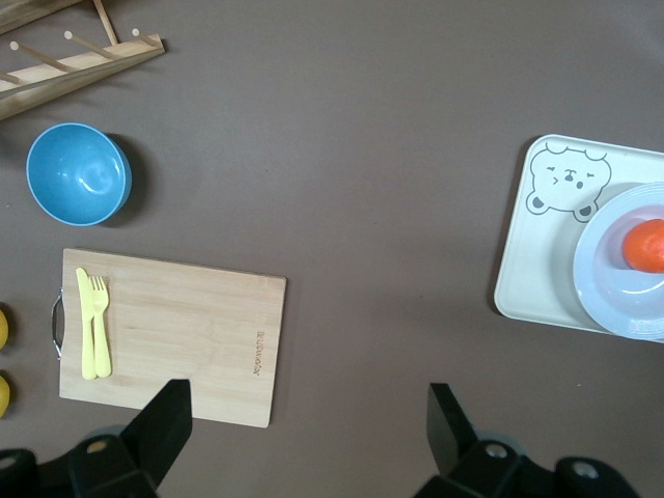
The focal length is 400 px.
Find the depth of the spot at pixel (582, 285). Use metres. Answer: approx. 0.587 metres
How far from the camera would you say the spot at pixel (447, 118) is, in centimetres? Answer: approx. 56.0 centimetres
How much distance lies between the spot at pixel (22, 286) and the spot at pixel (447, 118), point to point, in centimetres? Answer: approx. 68.0 centimetres
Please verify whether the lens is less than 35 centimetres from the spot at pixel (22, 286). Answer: no
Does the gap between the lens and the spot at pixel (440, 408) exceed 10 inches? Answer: no
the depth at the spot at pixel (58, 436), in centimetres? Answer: approx. 64.3 centimetres
